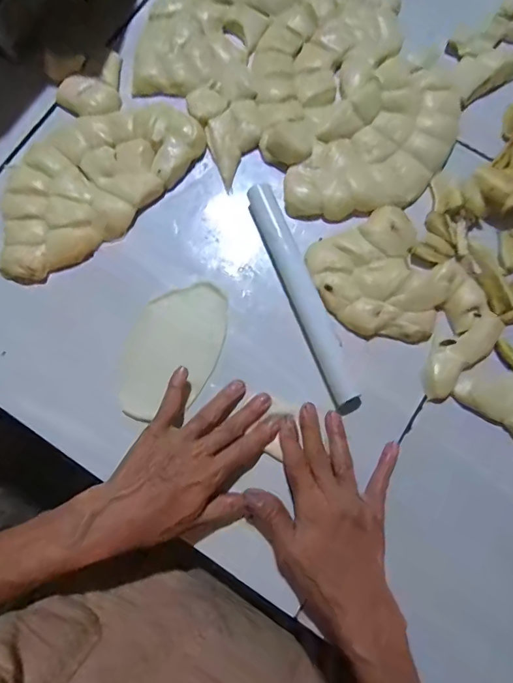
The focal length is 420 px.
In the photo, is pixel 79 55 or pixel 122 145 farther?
pixel 79 55

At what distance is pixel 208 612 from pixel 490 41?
654 millimetres

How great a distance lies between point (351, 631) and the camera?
1.020 feet

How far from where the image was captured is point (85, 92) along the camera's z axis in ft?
1.49

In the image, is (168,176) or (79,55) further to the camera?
(79,55)

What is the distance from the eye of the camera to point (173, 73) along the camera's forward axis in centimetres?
45.5

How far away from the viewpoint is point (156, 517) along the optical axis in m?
0.34

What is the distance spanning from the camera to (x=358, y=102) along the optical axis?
1.436 feet

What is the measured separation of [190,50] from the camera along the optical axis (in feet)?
1.52

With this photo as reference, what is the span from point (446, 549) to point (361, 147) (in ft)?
1.74

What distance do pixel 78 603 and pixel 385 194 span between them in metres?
0.47

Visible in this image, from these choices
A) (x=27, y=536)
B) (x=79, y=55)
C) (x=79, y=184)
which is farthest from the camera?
(x=79, y=55)

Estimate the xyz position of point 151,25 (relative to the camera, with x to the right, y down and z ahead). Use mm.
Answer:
(-118, -354, 469)

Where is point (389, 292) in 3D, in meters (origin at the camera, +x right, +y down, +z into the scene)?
(0.128, -0.047, 0.403)

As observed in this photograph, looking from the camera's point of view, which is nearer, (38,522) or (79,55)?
(38,522)

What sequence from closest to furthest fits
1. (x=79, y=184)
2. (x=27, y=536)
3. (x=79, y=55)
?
(x=27, y=536), (x=79, y=184), (x=79, y=55)

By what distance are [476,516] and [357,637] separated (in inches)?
13.19

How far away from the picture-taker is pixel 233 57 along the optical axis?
470mm

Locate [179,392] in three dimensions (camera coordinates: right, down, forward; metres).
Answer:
(-0.070, 0.046, 0.379)

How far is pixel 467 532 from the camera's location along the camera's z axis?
56.4 cm

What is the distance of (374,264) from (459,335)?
0.354 feet

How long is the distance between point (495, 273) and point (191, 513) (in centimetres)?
36.8

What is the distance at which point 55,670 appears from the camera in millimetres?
272
